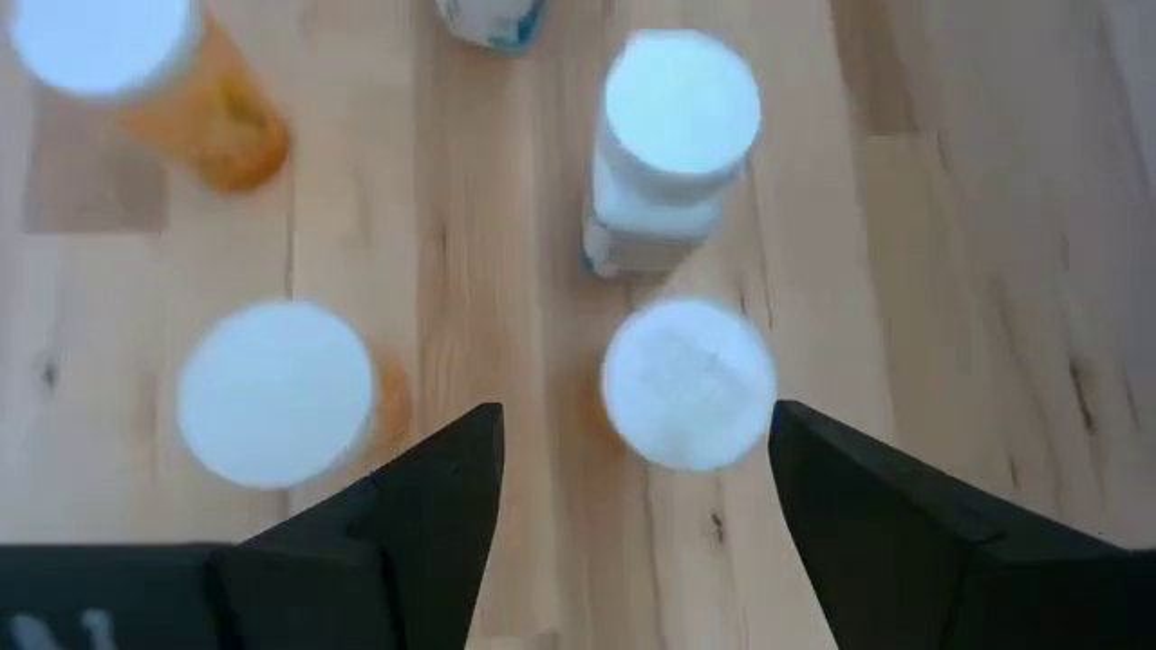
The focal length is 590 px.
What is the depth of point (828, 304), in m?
0.228
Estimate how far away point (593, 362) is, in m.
0.215
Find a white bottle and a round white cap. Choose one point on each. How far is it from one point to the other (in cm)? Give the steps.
White bottle: pixel (680, 118), depth ≈ 14.2 cm
Round white cap: pixel (105, 47), depth ≈ 14.6 cm
Gap in the image plane ≈ 14.5 cm
Depth gap = 14.6 − 14.2 = 0.4 cm
Straight-line distance = √(gap in the image plane² + depth gap²) = √(14.5² + 0.4²) = 14.5 cm
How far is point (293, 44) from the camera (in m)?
0.226
